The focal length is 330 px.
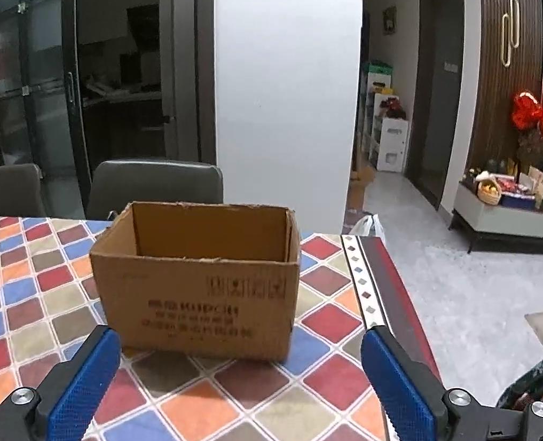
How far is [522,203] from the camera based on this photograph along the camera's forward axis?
5.960ft

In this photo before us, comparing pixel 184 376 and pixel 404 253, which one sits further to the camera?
pixel 404 253

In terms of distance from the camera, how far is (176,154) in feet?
5.446

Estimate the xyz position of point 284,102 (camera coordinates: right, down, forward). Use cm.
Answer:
(6.1, -48.6, 130.3)

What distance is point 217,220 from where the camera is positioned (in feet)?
1.503

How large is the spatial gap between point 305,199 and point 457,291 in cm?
105.9

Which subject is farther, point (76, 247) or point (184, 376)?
point (76, 247)

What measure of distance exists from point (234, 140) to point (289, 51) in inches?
17.58

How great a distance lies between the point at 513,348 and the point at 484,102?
5.343ft

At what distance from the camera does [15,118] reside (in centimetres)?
140.8

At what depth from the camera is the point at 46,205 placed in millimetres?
1681

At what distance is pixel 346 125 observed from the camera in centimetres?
134.3

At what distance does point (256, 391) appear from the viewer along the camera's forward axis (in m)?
0.350

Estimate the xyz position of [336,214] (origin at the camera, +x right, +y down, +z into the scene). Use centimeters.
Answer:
(30.6, -2.7, 154.1)

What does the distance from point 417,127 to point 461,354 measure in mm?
2496

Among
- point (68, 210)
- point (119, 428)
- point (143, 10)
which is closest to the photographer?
point (119, 428)

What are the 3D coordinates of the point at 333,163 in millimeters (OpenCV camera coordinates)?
(277, -250, 1421)

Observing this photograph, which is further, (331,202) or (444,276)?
(444,276)

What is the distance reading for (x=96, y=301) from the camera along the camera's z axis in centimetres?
46.5

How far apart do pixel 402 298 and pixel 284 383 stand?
0.253m

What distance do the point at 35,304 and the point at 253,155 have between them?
1113 mm

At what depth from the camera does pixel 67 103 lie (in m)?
1.366

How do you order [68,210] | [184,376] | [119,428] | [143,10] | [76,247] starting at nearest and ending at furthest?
[119,428]
[184,376]
[76,247]
[68,210]
[143,10]
